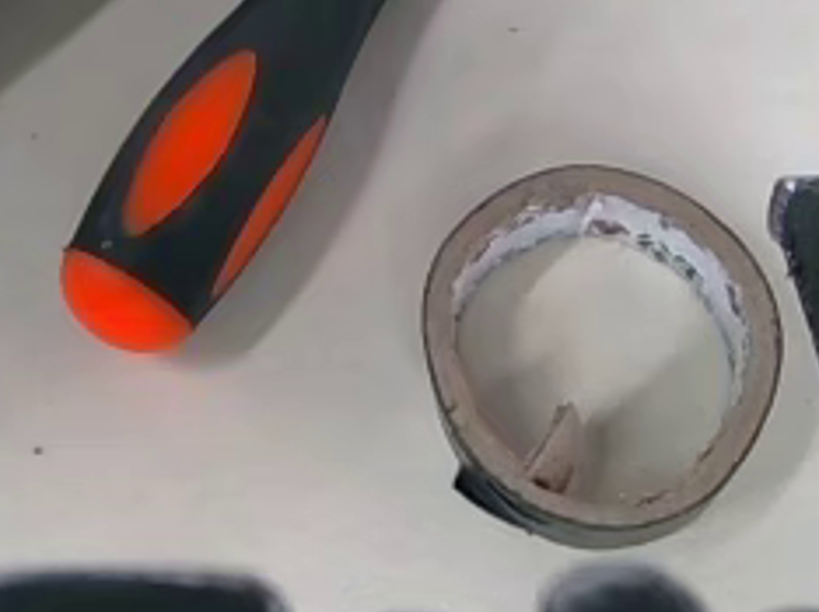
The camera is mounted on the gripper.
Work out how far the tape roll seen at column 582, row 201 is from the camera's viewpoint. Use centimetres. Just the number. 19.4
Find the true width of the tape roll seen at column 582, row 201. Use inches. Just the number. 1.8
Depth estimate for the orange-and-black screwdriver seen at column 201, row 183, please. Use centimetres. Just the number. 20.6
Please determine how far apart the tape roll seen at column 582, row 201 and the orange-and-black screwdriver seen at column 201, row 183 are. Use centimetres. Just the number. 5.5
